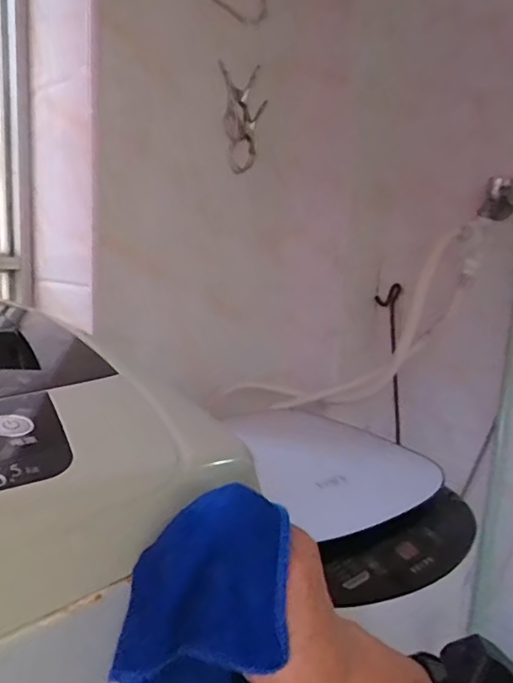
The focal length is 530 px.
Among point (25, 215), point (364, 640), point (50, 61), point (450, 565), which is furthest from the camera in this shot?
point (25, 215)

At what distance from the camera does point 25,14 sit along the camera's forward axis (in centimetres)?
81.0

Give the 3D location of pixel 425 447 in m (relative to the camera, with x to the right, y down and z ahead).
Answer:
(0.341, 0.214, 1.061)

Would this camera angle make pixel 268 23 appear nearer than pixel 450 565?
No

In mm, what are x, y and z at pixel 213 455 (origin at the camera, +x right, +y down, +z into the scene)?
(-27, 72, 331)

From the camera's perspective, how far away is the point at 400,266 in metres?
1.02

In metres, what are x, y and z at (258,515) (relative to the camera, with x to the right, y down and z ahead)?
(0.001, 0.093, 0.281)

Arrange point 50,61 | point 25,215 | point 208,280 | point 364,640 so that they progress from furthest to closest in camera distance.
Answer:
1. point 208,280
2. point 25,215
3. point 50,61
4. point 364,640

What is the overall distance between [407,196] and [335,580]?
0.80 meters

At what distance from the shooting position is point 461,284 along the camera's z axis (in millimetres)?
935

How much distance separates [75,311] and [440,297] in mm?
640

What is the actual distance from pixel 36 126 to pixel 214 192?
302 mm

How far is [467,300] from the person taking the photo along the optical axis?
0.96m

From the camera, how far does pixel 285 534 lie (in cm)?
27.3

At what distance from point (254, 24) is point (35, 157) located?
15.82 inches

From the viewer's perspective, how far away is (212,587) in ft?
0.88

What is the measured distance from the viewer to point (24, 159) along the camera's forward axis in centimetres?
85.4

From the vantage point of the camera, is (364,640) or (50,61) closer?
(364,640)

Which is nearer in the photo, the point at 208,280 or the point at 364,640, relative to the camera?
the point at 364,640

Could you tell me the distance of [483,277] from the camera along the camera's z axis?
914 millimetres

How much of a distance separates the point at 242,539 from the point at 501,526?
0.83m

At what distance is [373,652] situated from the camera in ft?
1.00

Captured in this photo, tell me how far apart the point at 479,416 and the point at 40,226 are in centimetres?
87.9
